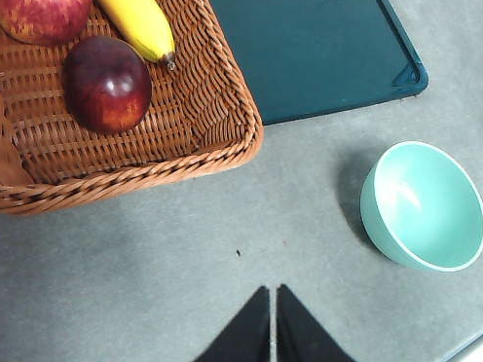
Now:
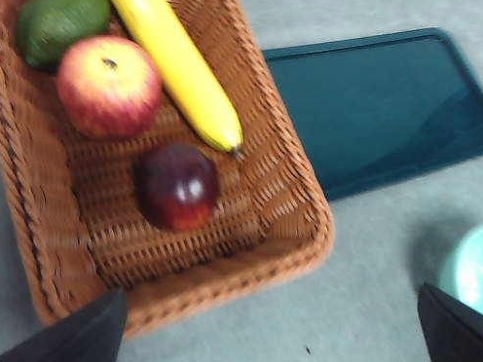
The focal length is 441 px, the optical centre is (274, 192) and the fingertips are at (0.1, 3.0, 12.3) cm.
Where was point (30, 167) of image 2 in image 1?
out of view
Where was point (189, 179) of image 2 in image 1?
[119, 70]
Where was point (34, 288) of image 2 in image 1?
out of view
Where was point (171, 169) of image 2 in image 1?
[101, 58]
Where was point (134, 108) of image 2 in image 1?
[63, 1]
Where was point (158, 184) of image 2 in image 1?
[86, 71]
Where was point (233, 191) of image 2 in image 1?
[165, 103]
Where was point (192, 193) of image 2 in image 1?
[121, 85]
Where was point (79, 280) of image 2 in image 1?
[3, 164]
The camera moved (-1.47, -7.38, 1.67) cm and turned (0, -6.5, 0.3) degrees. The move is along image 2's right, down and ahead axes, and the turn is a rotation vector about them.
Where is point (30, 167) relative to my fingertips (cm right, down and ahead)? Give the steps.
Match in image 1: out of view, so can't triangulate
Estimated depth ≈ 27.9 cm
Right of the camera ≈ -15.3 cm
Down from the camera ≈ -1.5 cm
Offset = (right, down, depth) − fingertips = (-15.3, -1.5, 27.9) − (0.1, 3.0, 12.3) = (-15.4, -4.5, 15.6) cm
Between the fingers? no
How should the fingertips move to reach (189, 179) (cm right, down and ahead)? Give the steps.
Match in image 1: (119, 70)
Lens distortion: small
With the camera's turn undone = (119, 70) rotated by (0, 6.5, -0.3) degrees = (173, 75)
Parallax in y = 75 − 179 = -104 px
Pixels from centre = 75 − 192 = -117 px
Depth = (focal length × move down − pixels from centre × move ahead) / parallax = (441 × (-7.38) − (-117) × 1.67) / (-104) = (-3254.58 − (-195.39)) / (-104) = -3059.19 / (-104) = 29.4 cm
Right of the camera = (x − centre x) × depth / focal length = (189 − 274) × 29.4 / 441 = -5.7 cm
Down from the camera = (y − centre y) × depth / focal length = (179 − 192) × 29.4 / 441 = -0.9 cm
Offset = (right, down, depth) − fingertips = (-5.7, -0.9, 29.4) − (0.1, 3.0, 12.3) = (-5.8, -3.9, 17.1) cm
Between the fingers? no
